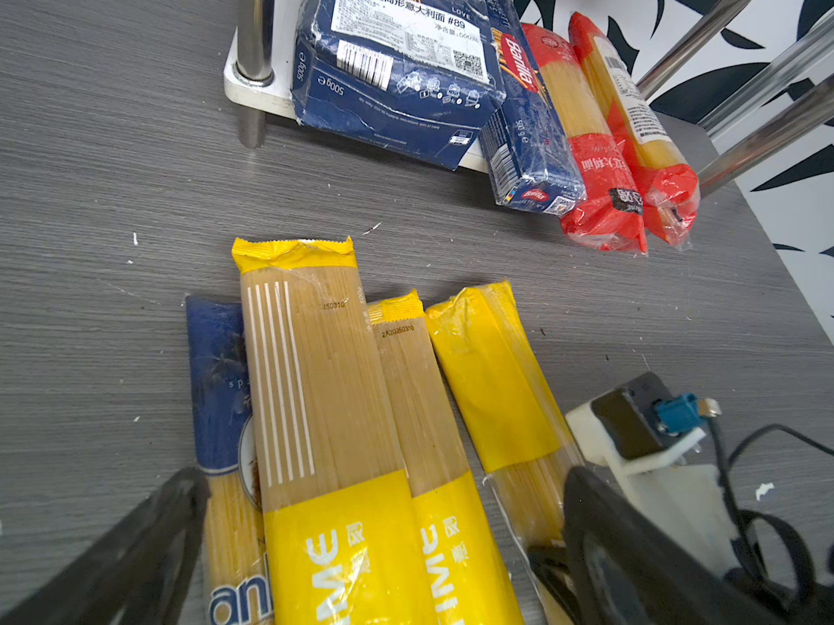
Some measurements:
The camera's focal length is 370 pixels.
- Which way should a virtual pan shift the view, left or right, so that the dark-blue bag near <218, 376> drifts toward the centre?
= left
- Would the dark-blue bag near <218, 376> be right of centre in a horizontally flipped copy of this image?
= yes
